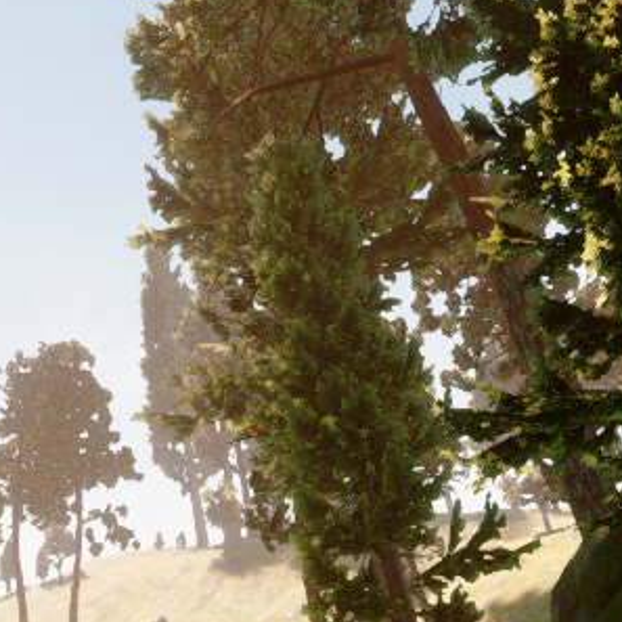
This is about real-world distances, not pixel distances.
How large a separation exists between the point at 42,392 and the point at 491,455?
69012 mm

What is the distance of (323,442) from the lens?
2001 centimetres

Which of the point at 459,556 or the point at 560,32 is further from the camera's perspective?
the point at 459,556

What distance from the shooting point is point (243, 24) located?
38226 millimetres

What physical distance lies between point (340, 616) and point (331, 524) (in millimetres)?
3411

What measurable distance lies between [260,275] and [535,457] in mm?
13694

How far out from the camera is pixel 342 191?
33.8 meters

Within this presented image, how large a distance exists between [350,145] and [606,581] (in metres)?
27.4

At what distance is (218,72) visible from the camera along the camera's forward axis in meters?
35.9

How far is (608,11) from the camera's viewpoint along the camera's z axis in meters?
12.2

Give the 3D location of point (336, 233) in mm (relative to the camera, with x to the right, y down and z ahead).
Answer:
(844, -2697, 24917)

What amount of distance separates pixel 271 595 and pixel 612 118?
70649 mm

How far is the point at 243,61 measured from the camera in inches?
1566

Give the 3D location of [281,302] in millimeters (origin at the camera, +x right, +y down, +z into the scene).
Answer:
(-1095, -189, 23769)

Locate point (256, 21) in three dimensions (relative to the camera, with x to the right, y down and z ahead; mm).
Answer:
(-3250, -16261, 39973)

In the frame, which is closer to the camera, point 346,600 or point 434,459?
point 346,600

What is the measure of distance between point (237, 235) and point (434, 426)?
1443 cm

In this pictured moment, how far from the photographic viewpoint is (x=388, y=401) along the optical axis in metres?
22.3

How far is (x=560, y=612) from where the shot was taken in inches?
801

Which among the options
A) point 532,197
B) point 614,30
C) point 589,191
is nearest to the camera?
point 589,191

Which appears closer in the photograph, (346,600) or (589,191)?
(589,191)

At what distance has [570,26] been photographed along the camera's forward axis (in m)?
12.7

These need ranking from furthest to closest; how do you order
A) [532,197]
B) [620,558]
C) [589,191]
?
[620,558] → [532,197] → [589,191]
